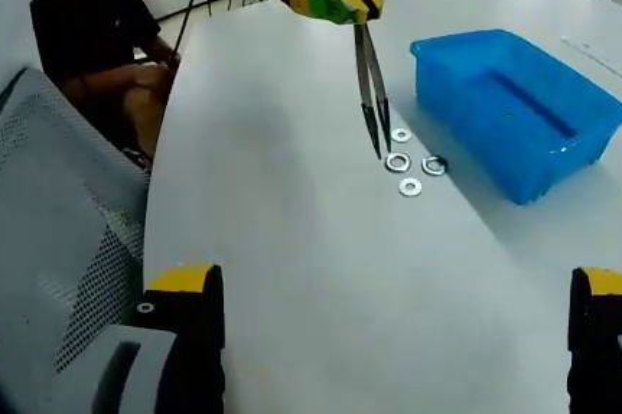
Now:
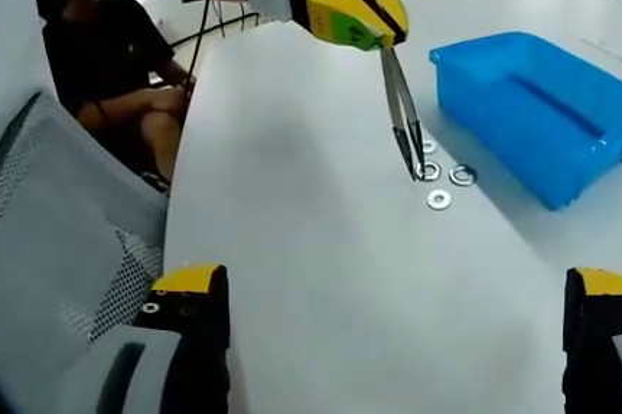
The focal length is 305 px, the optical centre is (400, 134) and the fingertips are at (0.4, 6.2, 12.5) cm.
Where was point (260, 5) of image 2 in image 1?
out of view
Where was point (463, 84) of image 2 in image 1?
[442, 77]
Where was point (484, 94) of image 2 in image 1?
[461, 88]
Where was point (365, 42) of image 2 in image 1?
[340, 16]
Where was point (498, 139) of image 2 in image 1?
[472, 133]
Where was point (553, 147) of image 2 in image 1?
[525, 144]
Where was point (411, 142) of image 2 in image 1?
[378, 120]
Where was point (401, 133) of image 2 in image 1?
[369, 110]
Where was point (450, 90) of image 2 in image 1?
[429, 82]
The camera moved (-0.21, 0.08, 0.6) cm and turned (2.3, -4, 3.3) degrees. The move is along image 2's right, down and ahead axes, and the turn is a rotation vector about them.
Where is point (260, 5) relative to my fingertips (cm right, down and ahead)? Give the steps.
Same point in image 1: out of view, so can't triangulate
Depth ≈ 15.5 cm
Right of the camera ≈ -8.2 cm
Down from the camera ≈ -7.6 cm
Offset = (right, down, depth) − fingertips = (-8.2, -7.6, 15.5) − (0.4, 6.2, 12.5) = (-8.6, -13.8, 3.0) cm
Between the fingers? no
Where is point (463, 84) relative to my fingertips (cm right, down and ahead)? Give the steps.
Same point in image 1: (442, 77)
Lens distortion: small
Corrected for the turn = (442, 77) rotated by (-2.3, 4, -3.3) degrees = (461, 86)
Shift in x = 461 − 463 = -2 px, too small to triangulate
Depth ≈ 22.9 cm
Right of the camera ≈ 4.9 cm
Down from the camera ≈ -3.8 cm
Offset = (right, down, depth) − fingertips = (4.9, -3.8, 22.9) − (0.4, 6.2, 12.5) = (4.5, -10.0, 10.4) cm
Between the fingers? no
